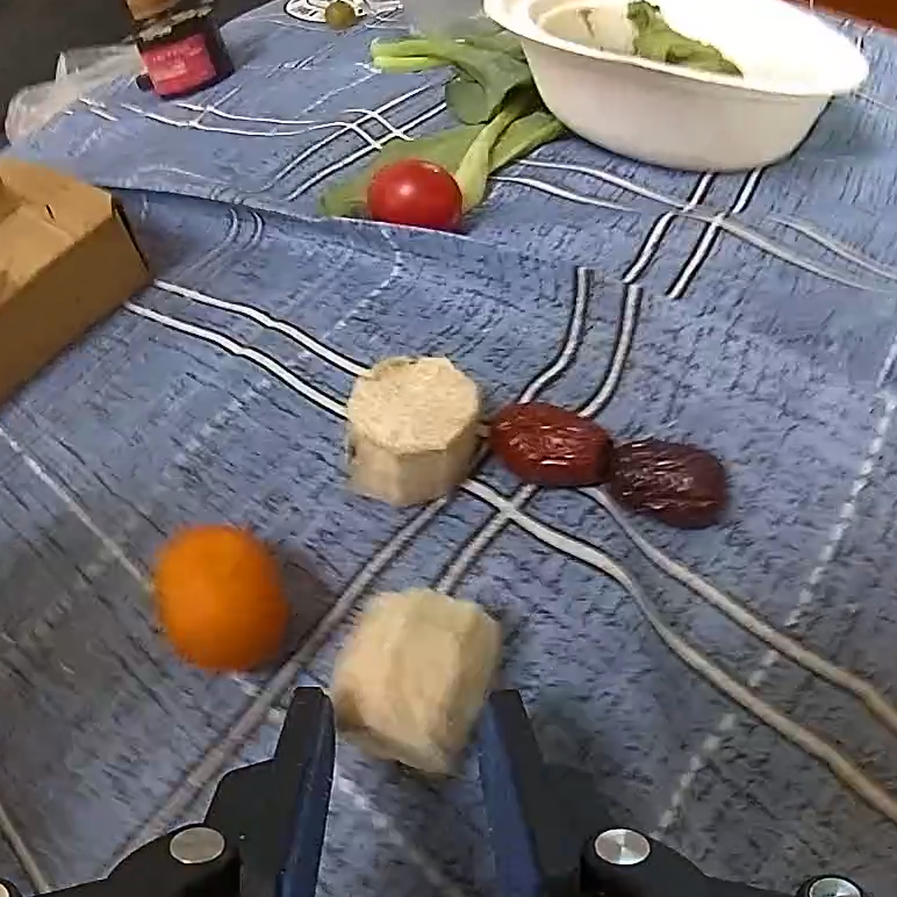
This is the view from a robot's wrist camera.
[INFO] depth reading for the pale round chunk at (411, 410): 16.3 centimetres
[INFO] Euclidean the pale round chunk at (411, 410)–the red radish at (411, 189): 10.2 centimetres
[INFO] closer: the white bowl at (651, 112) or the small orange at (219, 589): the small orange
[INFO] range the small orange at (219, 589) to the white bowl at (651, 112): 20.9 centimetres
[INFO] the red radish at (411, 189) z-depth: 21.9 centimetres
